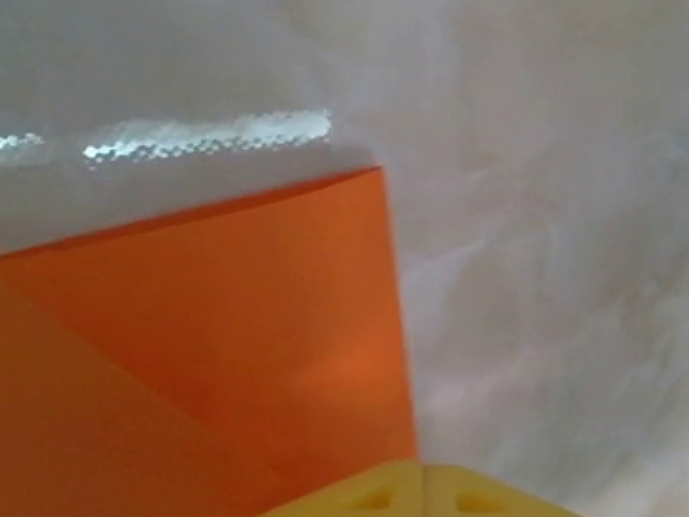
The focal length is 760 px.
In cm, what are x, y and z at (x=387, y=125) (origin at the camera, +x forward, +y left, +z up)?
(12.0, -0.7, 2.1)

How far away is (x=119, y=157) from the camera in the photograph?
9.7 centimetres

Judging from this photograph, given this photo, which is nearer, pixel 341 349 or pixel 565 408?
pixel 341 349

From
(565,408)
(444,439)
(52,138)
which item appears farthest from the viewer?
(565,408)

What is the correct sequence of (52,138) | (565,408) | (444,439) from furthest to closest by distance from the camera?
1. (565,408)
2. (444,439)
3. (52,138)

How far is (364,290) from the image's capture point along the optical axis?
12.2 centimetres

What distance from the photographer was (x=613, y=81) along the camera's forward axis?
0.15m

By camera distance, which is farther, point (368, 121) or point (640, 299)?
point (640, 299)

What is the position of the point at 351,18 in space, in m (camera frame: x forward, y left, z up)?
(0.113, -0.001, 0.036)

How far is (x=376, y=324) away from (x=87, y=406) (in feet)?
0.16

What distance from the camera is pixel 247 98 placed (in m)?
0.11

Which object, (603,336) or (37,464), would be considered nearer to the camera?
(37,464)

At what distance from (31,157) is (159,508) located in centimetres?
4.7

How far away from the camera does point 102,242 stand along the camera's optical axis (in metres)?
0.10

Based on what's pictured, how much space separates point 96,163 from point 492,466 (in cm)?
9.7

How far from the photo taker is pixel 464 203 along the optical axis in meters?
0.13

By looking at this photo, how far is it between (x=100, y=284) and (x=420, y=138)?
56 mm

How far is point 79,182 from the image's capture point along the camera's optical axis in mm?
95

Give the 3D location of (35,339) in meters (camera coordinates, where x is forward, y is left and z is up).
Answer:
(0.091, 0.035, -0.009)

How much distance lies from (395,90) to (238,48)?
28 mm

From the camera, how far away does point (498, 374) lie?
0.15m

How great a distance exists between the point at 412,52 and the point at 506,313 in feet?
0.18

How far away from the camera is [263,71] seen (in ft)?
0.35
